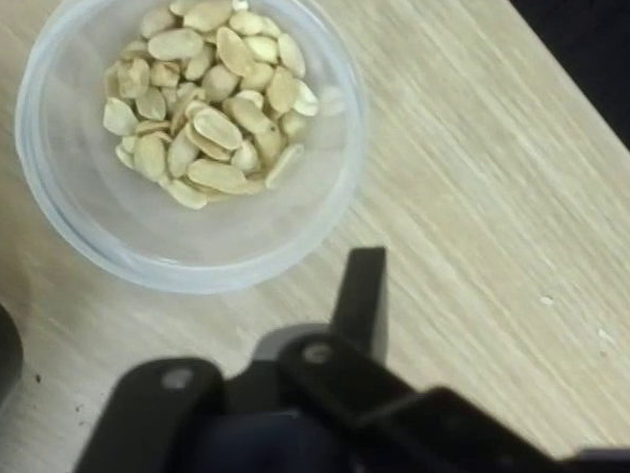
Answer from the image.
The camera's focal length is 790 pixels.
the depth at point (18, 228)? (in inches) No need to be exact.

12 in.

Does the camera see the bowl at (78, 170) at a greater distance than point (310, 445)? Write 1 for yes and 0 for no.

1

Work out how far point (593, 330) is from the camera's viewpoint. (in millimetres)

333 mm.

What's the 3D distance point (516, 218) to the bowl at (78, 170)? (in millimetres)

162 mm.

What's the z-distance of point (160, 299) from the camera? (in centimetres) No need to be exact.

32 cm.

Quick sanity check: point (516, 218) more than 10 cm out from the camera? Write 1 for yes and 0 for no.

1

